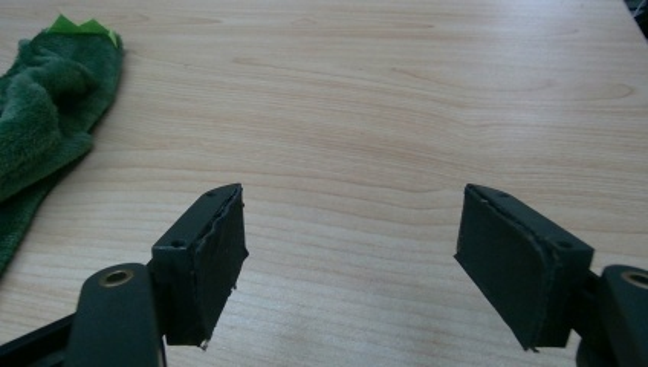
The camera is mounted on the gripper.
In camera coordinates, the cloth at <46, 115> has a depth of 6.6 inches.
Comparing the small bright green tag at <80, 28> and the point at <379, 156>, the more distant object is the small bright green tag at <80, 28>.
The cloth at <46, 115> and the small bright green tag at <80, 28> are 4.3 inches apart.
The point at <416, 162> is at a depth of 6.8 inches.
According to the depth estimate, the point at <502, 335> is 4.8 inches from the camera.
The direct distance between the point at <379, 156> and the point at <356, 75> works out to 2.8 inches.
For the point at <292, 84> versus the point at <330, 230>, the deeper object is the point at <292, 84>.
